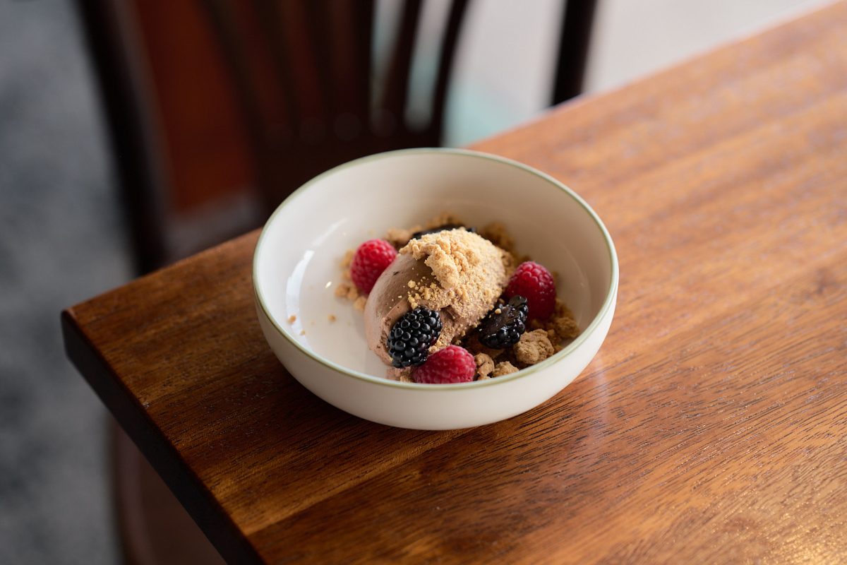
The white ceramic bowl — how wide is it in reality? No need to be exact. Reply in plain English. I'd say 17 centimetres.
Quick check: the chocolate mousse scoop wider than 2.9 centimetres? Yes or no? yes
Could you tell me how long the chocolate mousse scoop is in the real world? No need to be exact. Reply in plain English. Looks like 7 centimetres.
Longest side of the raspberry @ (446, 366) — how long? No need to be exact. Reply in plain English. 3 centimetres.
